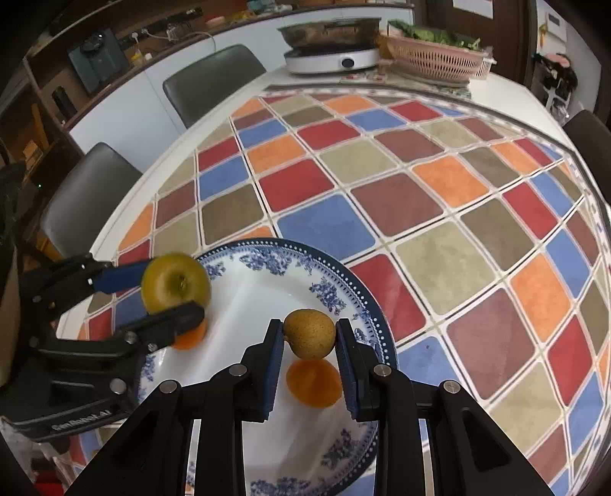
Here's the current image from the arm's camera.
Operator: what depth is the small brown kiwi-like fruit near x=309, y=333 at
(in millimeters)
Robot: 105 millimeters
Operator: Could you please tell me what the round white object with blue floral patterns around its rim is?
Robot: It is a plate.
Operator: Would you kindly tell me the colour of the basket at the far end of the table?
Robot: Light pink
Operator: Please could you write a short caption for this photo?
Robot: Two robot grippers handle fruit over a patterned dish on a colourful tiled table.
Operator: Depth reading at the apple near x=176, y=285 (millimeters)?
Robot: 125 millimeters
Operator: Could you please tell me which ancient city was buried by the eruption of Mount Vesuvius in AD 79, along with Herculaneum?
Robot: Pompeii was buried by that eruption along with Herculaneum.
